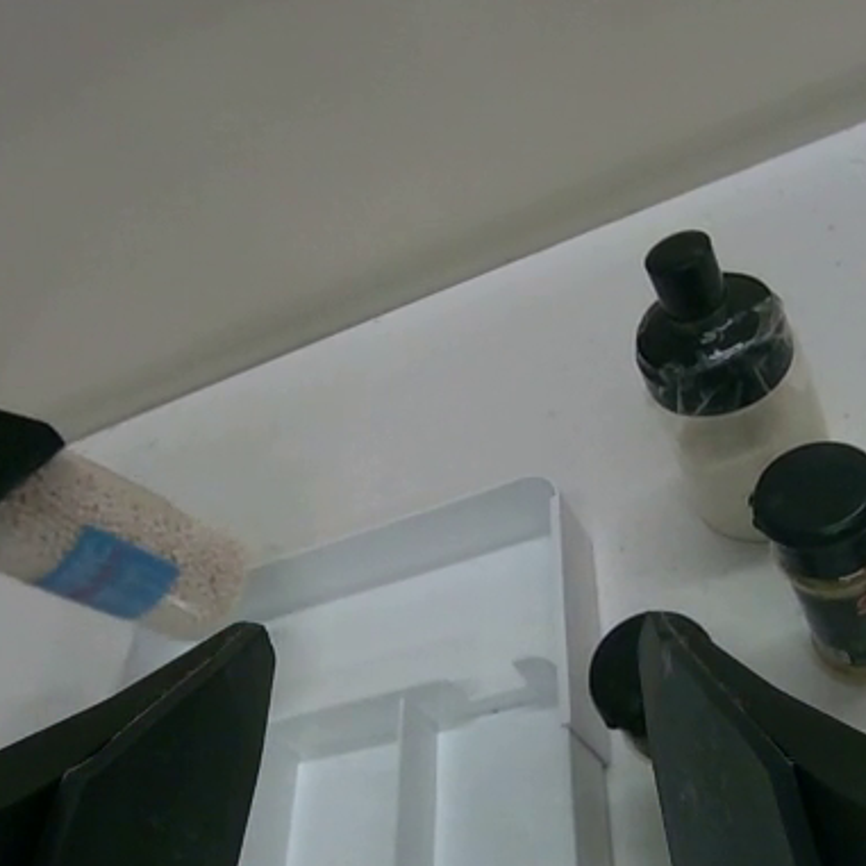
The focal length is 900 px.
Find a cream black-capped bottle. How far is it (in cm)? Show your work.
Location: (719, 403)
Edge pixels: (660, 408), (804, 352)
Apparent size = sqrt((804 - 660)^2 + (408 - 352)^2) = 155 px
Physical size ≈ 5.8 cm
Depth = focal length * physical size / apparent size = 900 * 5.8 / 155 = 33.7 cm
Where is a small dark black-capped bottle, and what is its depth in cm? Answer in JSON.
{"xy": [842, 560], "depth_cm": 27.9}
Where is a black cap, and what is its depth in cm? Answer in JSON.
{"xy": [621, 671], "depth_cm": 27.4}
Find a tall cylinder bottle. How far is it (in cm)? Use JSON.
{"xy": [96, 560], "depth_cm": 37.0}
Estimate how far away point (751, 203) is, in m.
0.54
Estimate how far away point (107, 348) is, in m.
0.75
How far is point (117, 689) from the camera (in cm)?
55.0
